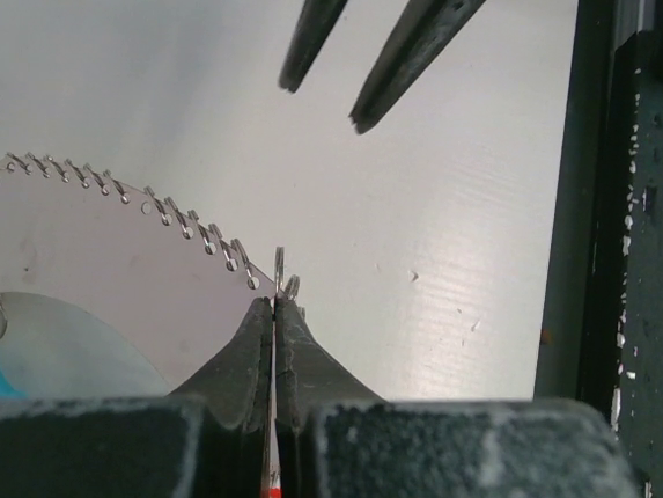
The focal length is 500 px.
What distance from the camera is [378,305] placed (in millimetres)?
246

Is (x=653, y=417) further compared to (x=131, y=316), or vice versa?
(x=653, y=417)

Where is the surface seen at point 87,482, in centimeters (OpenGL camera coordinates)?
(-1.5, -1.4, -2.9)

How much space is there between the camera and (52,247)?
0.605 ft

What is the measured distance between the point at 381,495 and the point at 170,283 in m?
0.153

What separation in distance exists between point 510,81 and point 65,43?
0.250 meters

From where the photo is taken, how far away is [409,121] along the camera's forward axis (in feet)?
0.918

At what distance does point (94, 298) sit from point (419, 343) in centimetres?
14.9

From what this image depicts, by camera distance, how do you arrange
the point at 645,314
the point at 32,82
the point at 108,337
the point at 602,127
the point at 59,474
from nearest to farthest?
the point at 59,474 → the point at 108,337 → the point at 32,82 → the point at 645,314 → the point at 602,127

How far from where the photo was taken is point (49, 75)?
24.1 centimetres

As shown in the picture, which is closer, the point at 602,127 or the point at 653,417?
the point at 653,417

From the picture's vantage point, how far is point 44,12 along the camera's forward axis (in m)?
0.250

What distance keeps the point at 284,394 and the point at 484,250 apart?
20.7cm

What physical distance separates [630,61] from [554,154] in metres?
0.091

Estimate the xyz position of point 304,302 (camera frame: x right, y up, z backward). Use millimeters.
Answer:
(-13, -26, -238)

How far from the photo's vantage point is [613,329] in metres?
0.272

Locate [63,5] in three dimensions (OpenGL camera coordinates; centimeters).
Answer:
(-14.4, 13.1, -25.4)

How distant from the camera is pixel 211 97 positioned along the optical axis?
257 millimetres

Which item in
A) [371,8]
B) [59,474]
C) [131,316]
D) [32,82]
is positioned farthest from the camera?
[371,8]

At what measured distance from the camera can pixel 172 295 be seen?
171 mm

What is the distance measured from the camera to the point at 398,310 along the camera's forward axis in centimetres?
24.7

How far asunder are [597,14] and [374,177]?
20.8 centimetres

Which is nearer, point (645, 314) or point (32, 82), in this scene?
point (32, 82)
